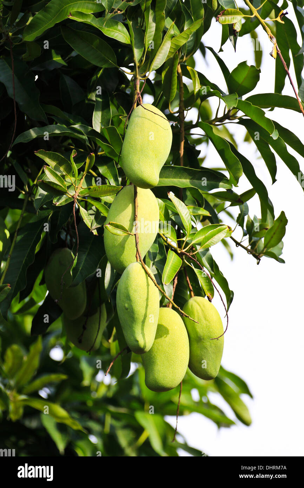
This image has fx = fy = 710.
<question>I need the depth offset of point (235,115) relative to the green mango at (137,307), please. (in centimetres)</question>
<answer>39.1</answer>
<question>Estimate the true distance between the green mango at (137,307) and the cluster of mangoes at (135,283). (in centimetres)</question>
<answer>3.3</answer>
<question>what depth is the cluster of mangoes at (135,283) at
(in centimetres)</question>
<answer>92.7</answer>
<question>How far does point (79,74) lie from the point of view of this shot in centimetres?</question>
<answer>138.0</answer>
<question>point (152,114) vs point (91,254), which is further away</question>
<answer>point (91,254)</answer>
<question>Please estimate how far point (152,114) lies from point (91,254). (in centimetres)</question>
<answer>30.5</answer>
